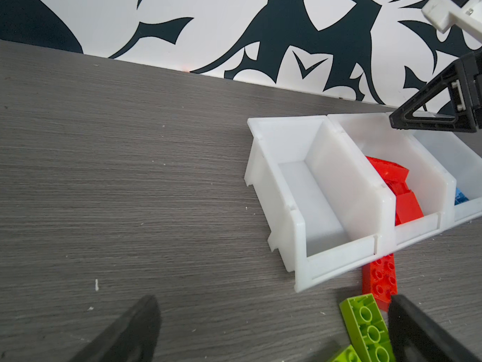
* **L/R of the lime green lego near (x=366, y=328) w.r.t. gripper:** Right.
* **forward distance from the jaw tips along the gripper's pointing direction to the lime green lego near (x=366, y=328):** 7.9 centimetres.
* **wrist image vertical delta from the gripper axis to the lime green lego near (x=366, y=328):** Down by 13.7 centimetres.
